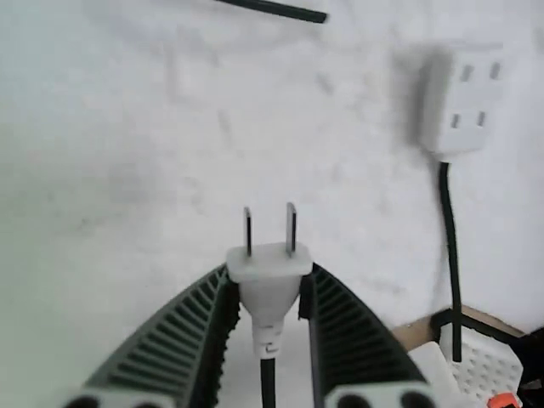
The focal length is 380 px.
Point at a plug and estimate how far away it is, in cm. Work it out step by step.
Pixel: (267, 271)
Endpoints: (238, 289), (312, 266)
Span in pixels = √((312 − 238)² + (289 − 266)²) = 77 px
Actual span ≈ 2.4 cm
Depth = focal length × actual span ÷ span in pixels = 380 × 2.4 ÷ 77 = 11.8 cm
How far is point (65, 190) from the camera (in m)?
0.21
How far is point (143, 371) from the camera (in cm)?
8.4
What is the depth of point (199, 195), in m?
0.21
